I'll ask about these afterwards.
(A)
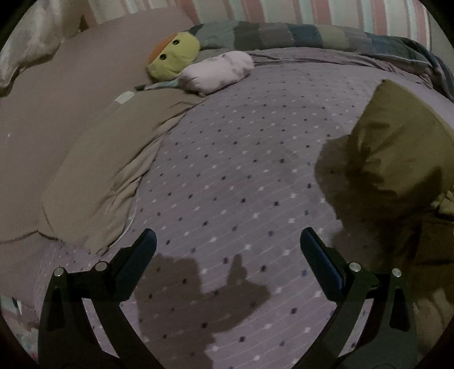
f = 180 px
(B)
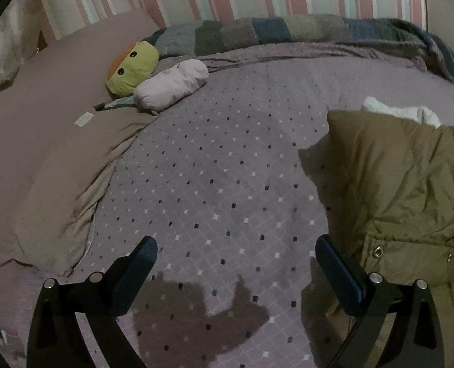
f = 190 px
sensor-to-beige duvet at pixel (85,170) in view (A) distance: 36.8 centimeters
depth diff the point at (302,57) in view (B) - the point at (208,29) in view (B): -12.5 centimeters
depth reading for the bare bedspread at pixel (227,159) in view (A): 34.9 centimeters
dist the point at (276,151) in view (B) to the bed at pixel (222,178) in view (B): 11.9 centimeters
